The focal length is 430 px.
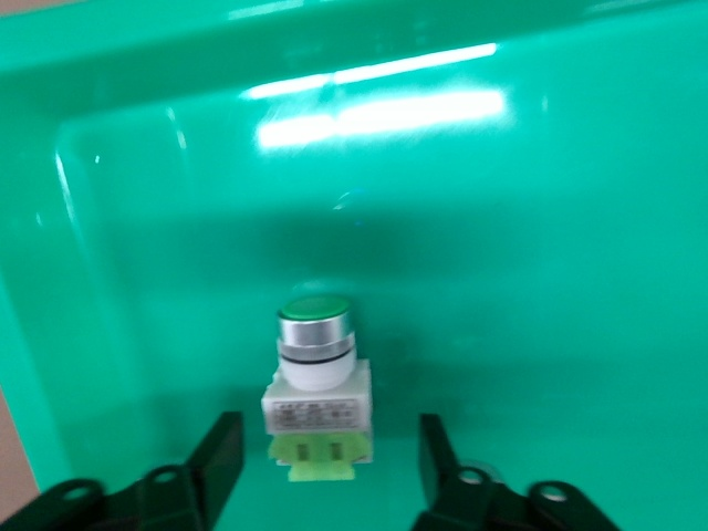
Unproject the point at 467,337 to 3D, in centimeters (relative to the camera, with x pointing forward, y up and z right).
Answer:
(17.0, -2.7, 4.3)

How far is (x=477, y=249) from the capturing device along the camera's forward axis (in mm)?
161

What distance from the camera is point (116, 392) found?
0.564ft

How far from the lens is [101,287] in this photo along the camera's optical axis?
0.167m

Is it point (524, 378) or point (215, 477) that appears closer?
point (215, 477)

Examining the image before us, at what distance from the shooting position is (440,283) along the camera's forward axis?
16.5 cm

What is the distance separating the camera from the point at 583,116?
15.0cm

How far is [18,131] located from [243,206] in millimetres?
76

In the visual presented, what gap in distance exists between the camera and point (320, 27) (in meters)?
0.128

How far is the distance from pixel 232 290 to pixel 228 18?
0.093 m

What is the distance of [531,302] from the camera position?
0.165 metres

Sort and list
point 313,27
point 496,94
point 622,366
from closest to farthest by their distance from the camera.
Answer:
point 313,27, point 496,94, point 622,366

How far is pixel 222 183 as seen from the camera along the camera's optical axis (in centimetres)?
15.8

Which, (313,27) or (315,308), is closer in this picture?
(313,27)

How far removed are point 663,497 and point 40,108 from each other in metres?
0.285

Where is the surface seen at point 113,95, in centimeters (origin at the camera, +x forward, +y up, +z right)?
(14.3, 5.9, -8.2)

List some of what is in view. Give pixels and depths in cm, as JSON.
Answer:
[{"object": "tray floor", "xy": [553, 222], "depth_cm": 15.8}, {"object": "green-capped button", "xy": [319, 394], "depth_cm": 14.9}]

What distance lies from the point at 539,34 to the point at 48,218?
0.604 ft
